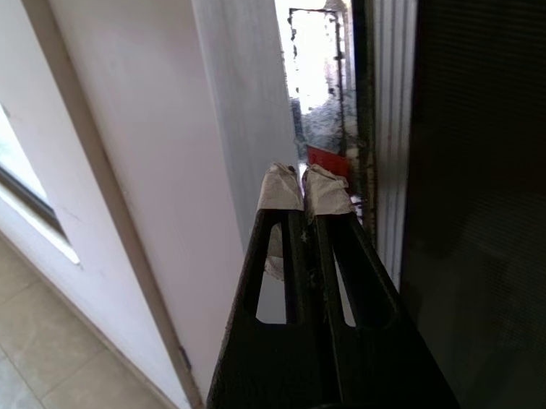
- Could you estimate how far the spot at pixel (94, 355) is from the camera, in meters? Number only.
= 1.747
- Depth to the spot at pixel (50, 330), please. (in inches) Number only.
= 73.3
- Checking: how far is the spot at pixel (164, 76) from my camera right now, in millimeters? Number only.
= 545
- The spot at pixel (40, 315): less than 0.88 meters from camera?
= no
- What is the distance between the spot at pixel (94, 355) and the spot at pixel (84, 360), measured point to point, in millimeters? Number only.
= 42
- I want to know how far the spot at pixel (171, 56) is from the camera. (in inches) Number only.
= 20.3
